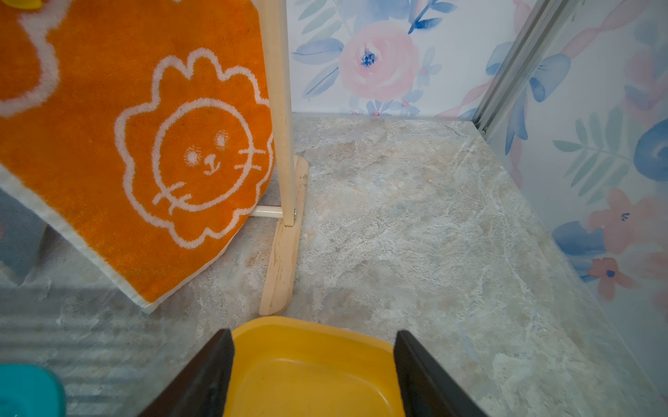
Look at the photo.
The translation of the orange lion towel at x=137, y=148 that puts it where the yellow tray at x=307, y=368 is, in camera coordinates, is 11 centimetres right, 17 centimetres down and 5 centimetres forward.
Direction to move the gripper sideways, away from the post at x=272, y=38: right.
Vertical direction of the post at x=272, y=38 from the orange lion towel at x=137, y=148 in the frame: up
